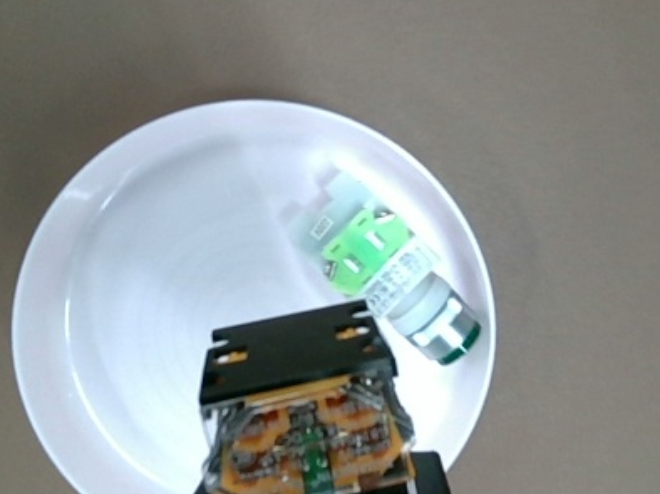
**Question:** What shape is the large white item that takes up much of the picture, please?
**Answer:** Round, like a circle

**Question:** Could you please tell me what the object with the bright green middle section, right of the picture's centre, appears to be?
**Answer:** A push-button switch

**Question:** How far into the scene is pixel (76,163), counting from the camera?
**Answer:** 25.7cm

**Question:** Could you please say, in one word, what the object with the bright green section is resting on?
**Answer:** Plate

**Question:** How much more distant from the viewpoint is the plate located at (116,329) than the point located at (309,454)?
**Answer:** 14.6cm

